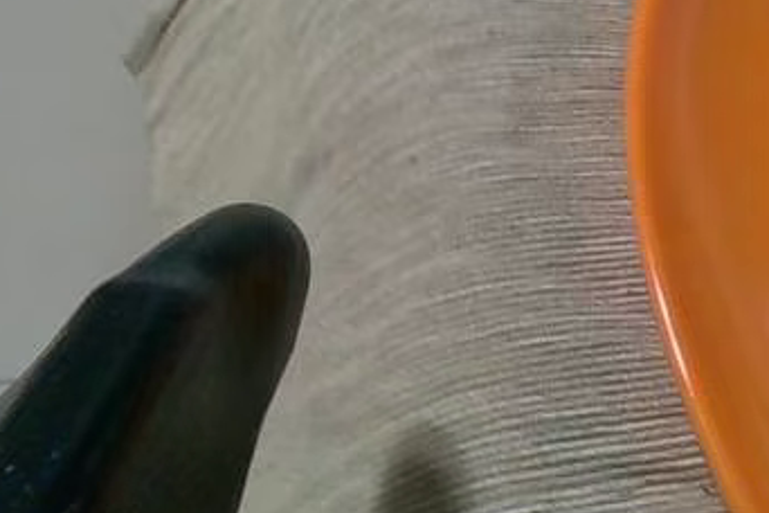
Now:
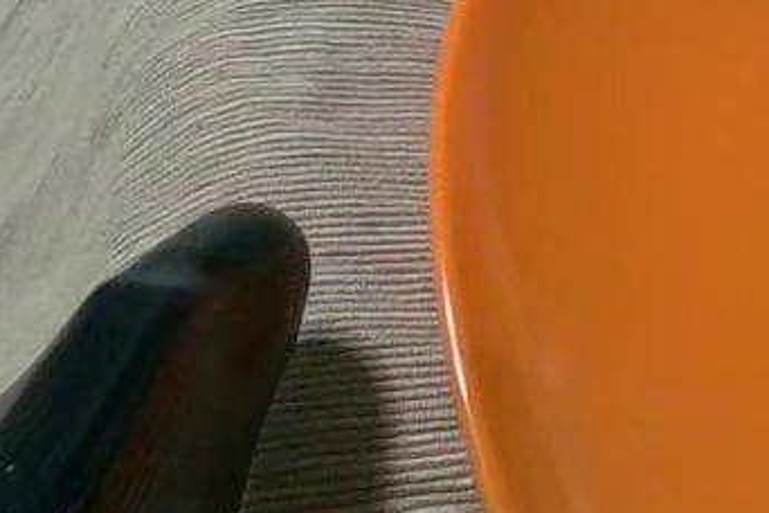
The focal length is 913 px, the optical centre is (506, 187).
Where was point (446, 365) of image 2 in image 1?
[663, 360]
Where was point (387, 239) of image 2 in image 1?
[592, 250]
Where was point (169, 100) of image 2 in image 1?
[380, 137]
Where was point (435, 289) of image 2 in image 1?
[645, 292]
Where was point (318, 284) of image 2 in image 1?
[537, 293]
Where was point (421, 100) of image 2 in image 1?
[604, 123]
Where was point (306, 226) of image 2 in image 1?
[523, 241]
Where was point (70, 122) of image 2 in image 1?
[268, 160]
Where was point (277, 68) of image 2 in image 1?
[475, 103]
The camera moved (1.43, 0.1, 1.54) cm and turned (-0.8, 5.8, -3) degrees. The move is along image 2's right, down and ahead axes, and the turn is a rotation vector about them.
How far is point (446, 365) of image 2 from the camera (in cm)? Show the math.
Match in image 1: (663, 360)
Lens distortion: small
Without the rotation = (663, 360) rotated by (0.8, -5.8, 3) degrees = (560, 350)
Shift in x = 560 - 446 = 114 px
Pixels from centre = 560 - 506 = 54 px
Depth = (focal length * move right - pixels from centre * move ahead) / shift = (913 * 1.43 - 54 * 1.54) / 114 = (1305.59 - 83.16) / 114 = 1222.43 / 114 = 10.7 cm
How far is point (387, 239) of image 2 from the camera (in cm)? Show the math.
Match in image 1: (592, 250)
Lens distortion: small
Without the rotation = (592, 250) rotated by (0.8, -5.8, 3) degrees = (496, 239)
Shift in x = 496 - 387 = 109 px
Pixels from centre = 496 - 506 = -10 px
Depth = (focal length * move right - pixels from centre * move ahead) / shift = (913 * 1.43 - (-10) * 1.54) / 109 = (1305.59 - (-15.4)) / 109 = 1320.99 / 109 = 12.1 cm
